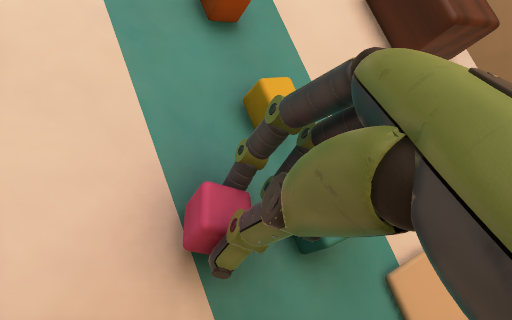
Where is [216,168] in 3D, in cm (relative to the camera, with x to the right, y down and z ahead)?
(-2.6, 0.6, 22.6)

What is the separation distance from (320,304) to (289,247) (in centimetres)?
4.1

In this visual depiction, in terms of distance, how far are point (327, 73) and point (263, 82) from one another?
102 millimetres

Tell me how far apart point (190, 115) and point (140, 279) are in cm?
10.7

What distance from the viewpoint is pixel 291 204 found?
110mm

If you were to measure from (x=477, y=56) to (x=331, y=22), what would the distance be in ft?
6.524

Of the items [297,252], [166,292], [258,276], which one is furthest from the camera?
[297,252]

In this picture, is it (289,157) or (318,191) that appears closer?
(318,191)

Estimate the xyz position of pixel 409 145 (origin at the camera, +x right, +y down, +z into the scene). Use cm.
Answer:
(3.5, -0.3, 7.8)

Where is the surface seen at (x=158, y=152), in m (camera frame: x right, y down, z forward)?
(-0.059, -0.005, 0.210)

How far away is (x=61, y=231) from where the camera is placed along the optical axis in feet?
0.552

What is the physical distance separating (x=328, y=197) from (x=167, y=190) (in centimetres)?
13.4

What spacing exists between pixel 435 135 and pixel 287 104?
0.310ft

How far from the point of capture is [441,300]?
273 millimetres

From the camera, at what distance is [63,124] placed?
189 mm

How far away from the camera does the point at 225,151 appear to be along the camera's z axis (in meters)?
0.235

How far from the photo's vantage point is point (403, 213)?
3.02 inches

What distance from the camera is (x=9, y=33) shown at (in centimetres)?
19.4

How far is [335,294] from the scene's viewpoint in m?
0.234

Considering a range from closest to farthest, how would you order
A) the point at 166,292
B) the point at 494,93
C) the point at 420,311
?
the point at 494,93
the point at 166,292
the point at 420,311

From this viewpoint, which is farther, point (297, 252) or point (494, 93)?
point (297, 252)

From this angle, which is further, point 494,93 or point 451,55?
point 451,55

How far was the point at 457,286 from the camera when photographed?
0.060 meters
